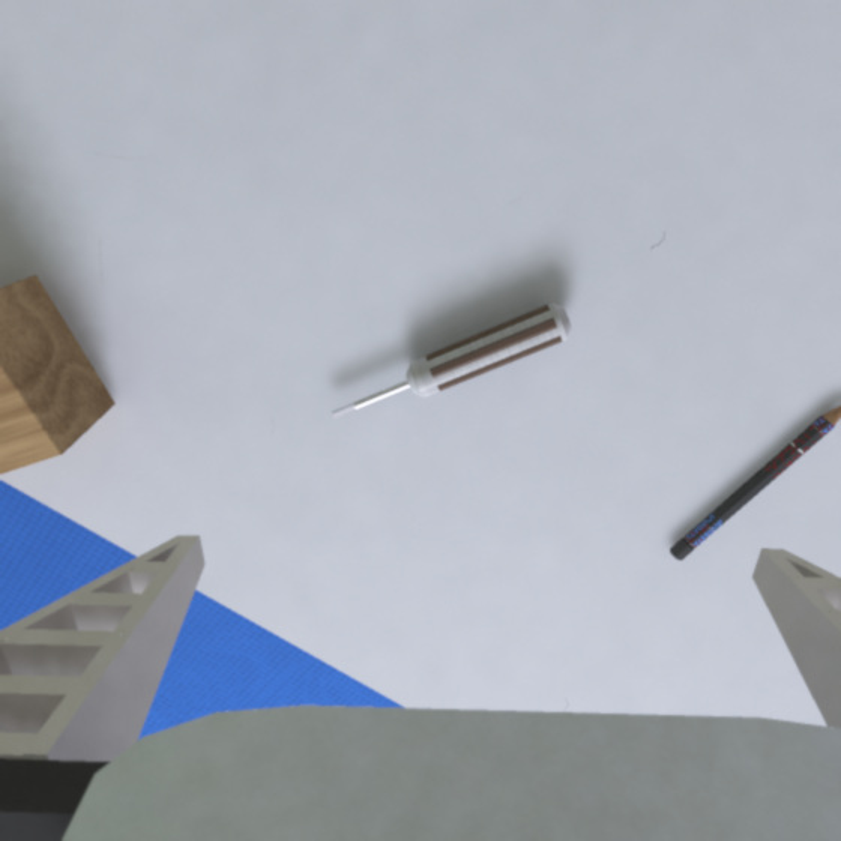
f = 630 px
Question: Tell me the sideways distance I'd have to cover to line up with the screwdriver @ <478, 355>. Measure in metres.
Answer: right 0.008 m

Question: How far are the tips of the gripper jaws from the spot at pixel <177, 271> (metres)?
Answer: about 0.172 m

Question: Calculate the tool-frame translation, excluding approach, that aligns the gripper with the spot at pixel <708, 610>. Measure in metres.
Answer: right 0.125 m, down 0.144 m

Question: How far left or right of the fingertips is the pencil @ <756, 484> (metres)?
Answer: right 0.128 m

